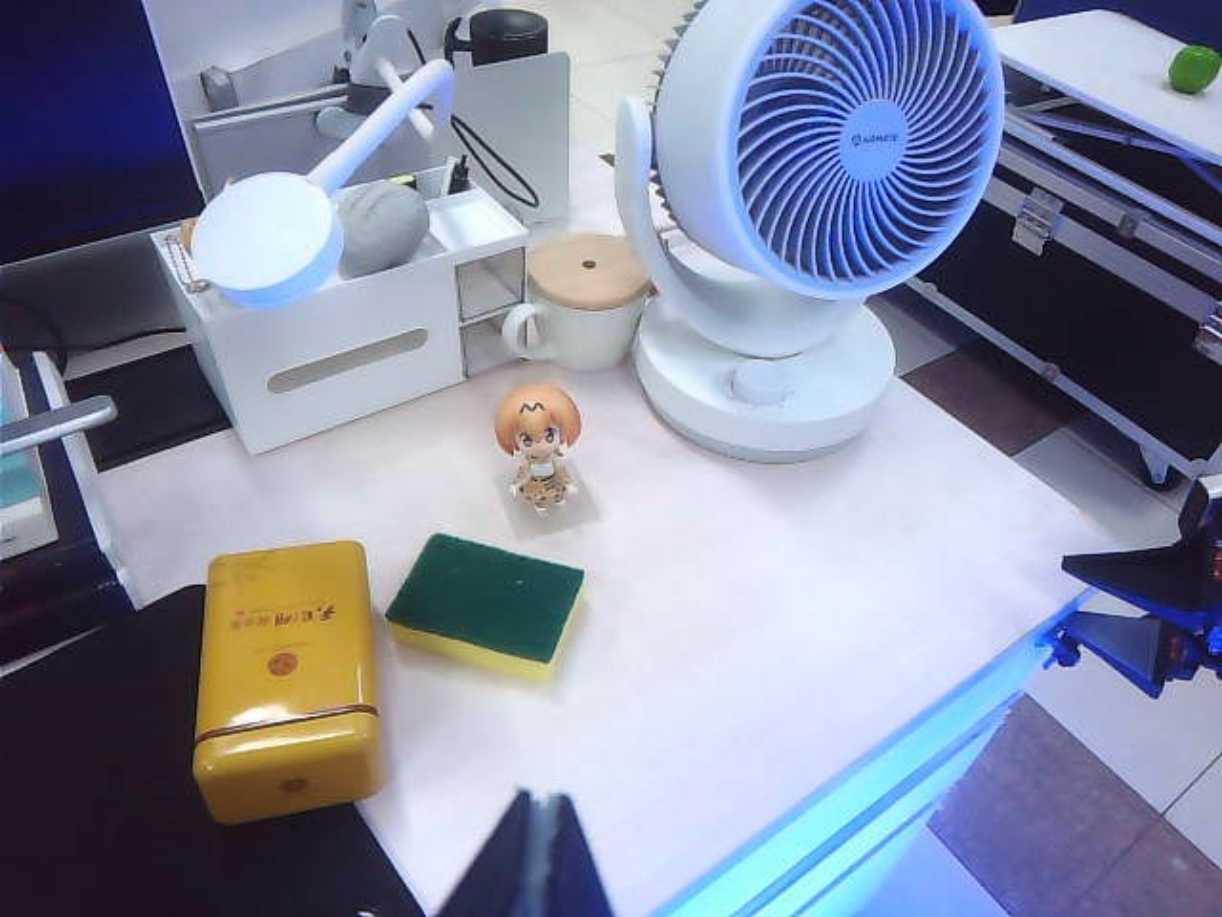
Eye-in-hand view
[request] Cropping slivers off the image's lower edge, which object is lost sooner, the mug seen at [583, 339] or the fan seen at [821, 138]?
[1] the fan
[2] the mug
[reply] [2]
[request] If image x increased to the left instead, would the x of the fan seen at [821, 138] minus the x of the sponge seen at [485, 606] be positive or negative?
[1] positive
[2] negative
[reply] [2]
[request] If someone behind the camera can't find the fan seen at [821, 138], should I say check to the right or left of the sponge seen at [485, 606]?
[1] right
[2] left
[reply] [1]
